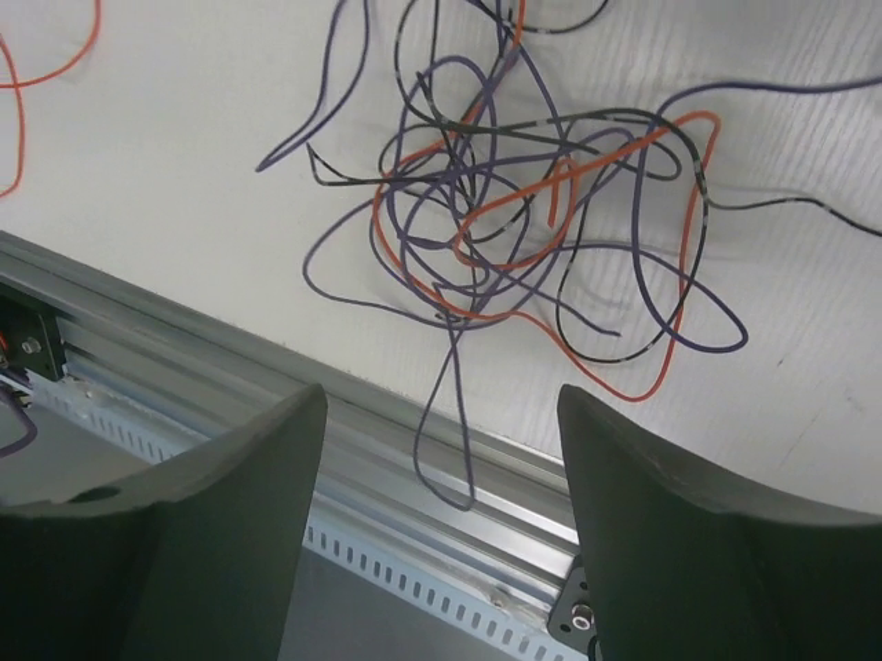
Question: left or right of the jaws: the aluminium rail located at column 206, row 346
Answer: left

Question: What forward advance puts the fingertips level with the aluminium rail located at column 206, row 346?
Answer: 0.136 m

